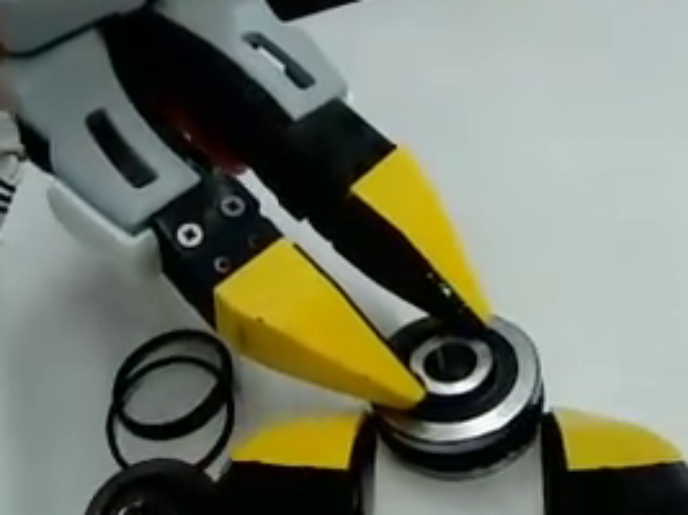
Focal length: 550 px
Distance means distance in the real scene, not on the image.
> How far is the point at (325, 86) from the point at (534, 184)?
around 4.3 inches
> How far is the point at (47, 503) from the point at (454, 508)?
around 4.8 inches
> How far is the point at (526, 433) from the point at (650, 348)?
around 1.8 inches
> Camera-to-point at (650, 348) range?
around 5.3 inches
